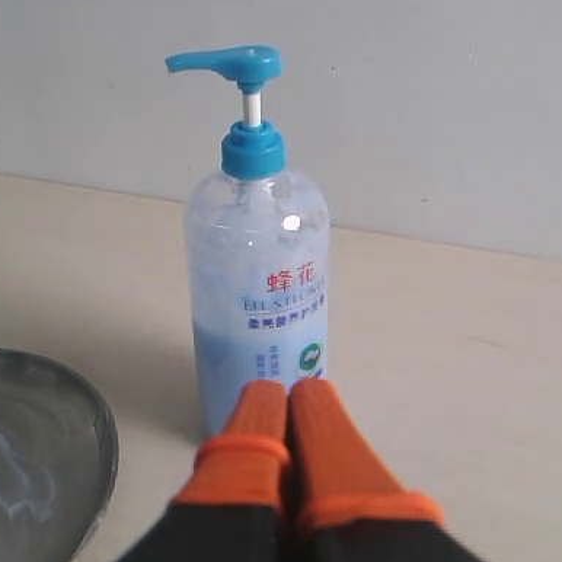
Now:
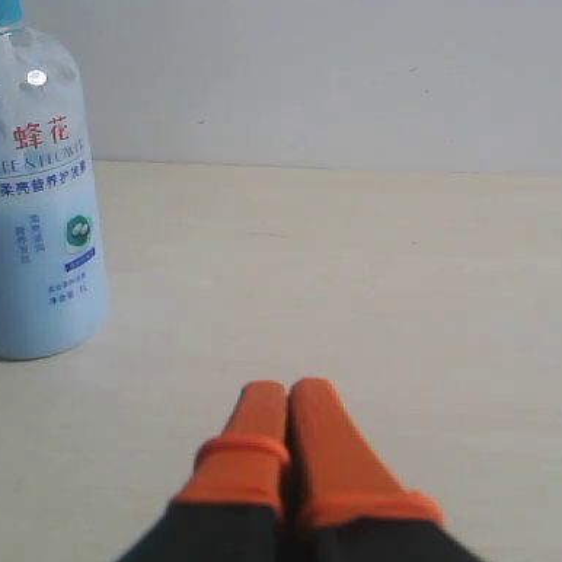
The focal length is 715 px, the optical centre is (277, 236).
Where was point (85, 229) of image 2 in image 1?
[316, 354]
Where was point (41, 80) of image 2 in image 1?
[295, 225]
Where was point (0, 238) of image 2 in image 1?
[242, 361]
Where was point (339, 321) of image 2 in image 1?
[561, 471]
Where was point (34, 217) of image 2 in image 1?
[274, 348]
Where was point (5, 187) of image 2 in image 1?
[252, 321]
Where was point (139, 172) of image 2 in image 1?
[356, 243]
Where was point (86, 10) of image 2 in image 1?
[326, 90]
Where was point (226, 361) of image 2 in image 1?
[438, 502]
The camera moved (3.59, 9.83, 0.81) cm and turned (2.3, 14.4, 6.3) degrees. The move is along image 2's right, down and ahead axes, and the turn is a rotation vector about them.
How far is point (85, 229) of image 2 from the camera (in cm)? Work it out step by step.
Match in image 1: (316, 354)
Lens distortion: small
Without the rotation = (316, 354) rotated by (-2.3, -14.4, -6.3) degrees = (149, 391)
Parallax in y = 391 - 229 = 162 px
Pixels from centre = 391 - 236 = 155 px
Depth = (focal length * move down - pixels from centre * move ahead) / parallax = (715 * 9.83 - 155 * 0.81) / 162 = (7028.45 - 125.55) / 162 = 6902.9 / 162 = 42.6 cm
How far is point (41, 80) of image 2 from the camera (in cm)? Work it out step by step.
Match in image 1: (295, 225)
Lens distortion: small
Without the rotation = (295, 225) rotated by (-2.3, -14.4, -6.3) degrees = (113, 262)
Parallax in y = 262 - 80 = 182 px
Pixels from centre = 262 - 236 = 26 px
Depth = (focal length * move down - pixels from centre * move ahead) / parallax = (715 * 9.83 - 26 * 0.81) / 182 = (7028.45 - 21.06) / 182 = 7007.39 / 182 = 38.5 cm
